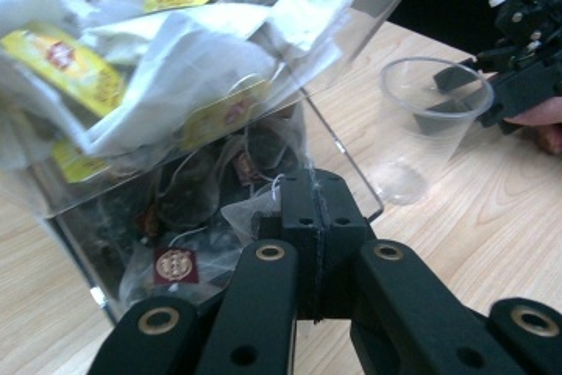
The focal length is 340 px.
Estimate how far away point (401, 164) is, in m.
0.242
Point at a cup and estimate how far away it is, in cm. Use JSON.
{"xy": [437, 94], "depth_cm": 24.3}
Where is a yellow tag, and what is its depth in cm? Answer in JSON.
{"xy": [91, 91], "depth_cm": 8.8}
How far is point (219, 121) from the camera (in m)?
0.111
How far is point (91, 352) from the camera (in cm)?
19.9
